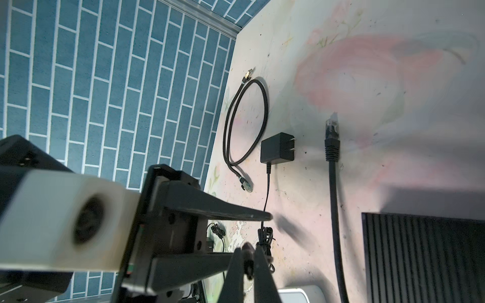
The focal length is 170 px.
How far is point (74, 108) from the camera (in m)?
0.499
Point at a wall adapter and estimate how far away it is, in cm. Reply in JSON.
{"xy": [278, 145], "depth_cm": 23.4}
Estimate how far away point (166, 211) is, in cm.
10.7
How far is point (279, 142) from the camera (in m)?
0.235
